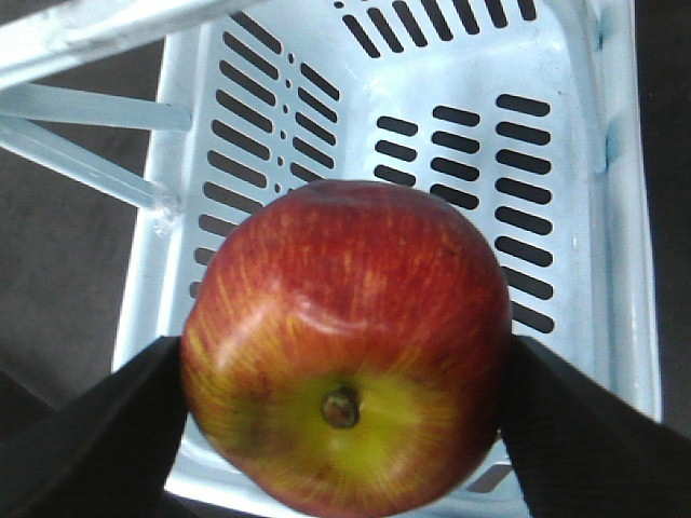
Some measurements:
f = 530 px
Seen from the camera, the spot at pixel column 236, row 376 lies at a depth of 9.7 cm.
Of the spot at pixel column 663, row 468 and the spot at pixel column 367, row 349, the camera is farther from the spot at pixel column 367, row 349.
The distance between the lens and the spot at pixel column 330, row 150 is 33.5 cm.
